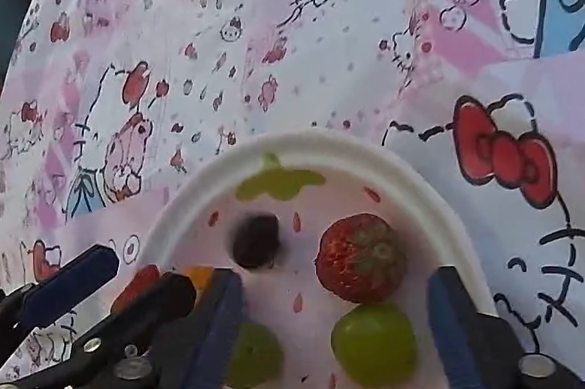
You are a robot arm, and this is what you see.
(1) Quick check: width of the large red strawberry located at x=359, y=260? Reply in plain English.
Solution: It measures about 1.3in.
